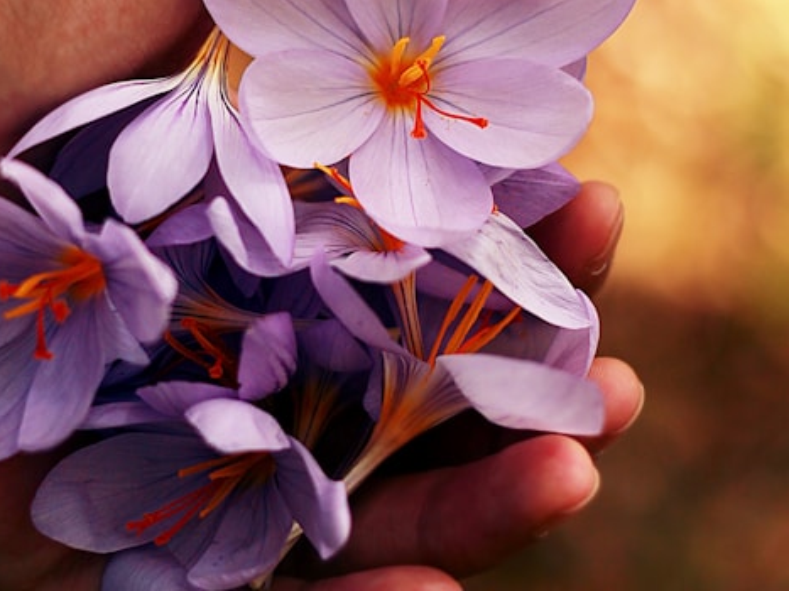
For this image, determine the depth of the orange stigma thread at column 206, row 493. No need to be exact. -> 29 cm
